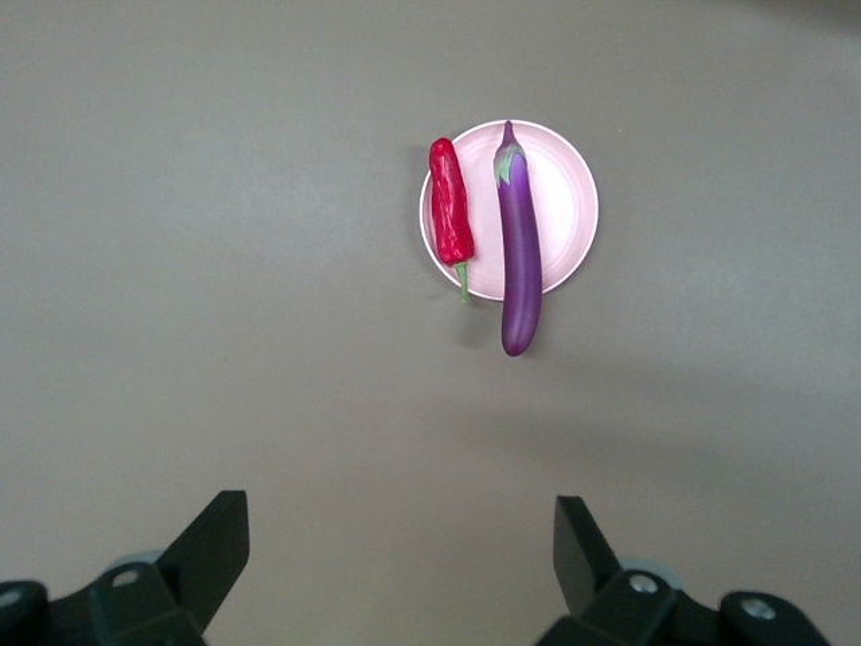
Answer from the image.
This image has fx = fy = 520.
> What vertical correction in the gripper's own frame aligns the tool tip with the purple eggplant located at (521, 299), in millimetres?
You'd move 59mm up.
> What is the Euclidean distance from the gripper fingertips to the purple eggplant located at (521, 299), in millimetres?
I estimate 410mm.
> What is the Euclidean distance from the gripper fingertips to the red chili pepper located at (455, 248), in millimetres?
I estimate 429mm.
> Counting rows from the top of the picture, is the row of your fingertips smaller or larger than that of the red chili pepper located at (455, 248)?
The row number is larger for the fingertips.
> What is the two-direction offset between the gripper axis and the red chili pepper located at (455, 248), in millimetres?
Move 32mm right and 114mm up.
